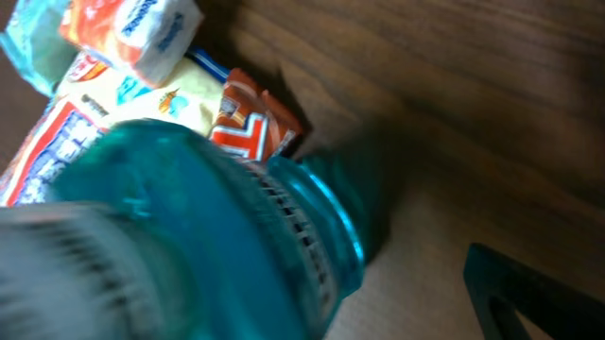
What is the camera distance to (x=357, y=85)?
6.93 inches

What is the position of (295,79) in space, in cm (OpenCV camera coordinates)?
(-0.3, -5.4, 18.6)

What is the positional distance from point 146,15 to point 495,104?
7.28 inches

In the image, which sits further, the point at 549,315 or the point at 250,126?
the point at 250,126

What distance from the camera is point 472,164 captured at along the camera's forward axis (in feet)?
0.518

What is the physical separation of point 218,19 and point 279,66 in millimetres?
58

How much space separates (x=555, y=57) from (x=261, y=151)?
0.156 metres

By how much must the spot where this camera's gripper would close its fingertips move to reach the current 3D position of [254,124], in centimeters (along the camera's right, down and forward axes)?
(-2.4, -5.9, 7.1)

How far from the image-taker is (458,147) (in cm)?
16.0

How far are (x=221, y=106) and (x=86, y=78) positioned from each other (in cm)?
9.9

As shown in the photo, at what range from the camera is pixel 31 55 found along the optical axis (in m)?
0.204

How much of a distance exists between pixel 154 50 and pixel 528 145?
19.8 centimetres

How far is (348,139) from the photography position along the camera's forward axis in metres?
0.175

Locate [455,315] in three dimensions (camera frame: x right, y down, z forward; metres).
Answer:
(0.078, 0.074, 0.153)

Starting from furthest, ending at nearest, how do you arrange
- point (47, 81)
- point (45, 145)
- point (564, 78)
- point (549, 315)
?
point (47, 81), point (45, 145), point (564, 78), point (549, 315)

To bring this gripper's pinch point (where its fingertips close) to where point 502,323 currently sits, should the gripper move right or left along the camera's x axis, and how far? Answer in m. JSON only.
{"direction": "right", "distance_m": 0.054}

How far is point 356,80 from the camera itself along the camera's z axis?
176 millimetres

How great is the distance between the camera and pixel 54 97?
0.661 feet

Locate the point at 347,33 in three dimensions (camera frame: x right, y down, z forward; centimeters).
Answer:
(2.8, -8.0, 18.0)

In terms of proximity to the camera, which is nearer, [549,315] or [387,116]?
[549,315]

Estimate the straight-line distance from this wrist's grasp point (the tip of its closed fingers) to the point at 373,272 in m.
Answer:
0.084

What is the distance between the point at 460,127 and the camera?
0.160 metres

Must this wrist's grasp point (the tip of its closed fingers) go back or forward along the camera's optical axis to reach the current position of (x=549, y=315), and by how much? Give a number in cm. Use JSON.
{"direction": "back", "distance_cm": 3.2}

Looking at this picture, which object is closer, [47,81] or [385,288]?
[385,288]

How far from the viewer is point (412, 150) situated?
6.54 inches

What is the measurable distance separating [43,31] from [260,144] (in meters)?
0.171

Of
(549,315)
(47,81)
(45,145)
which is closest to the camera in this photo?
(549,315)
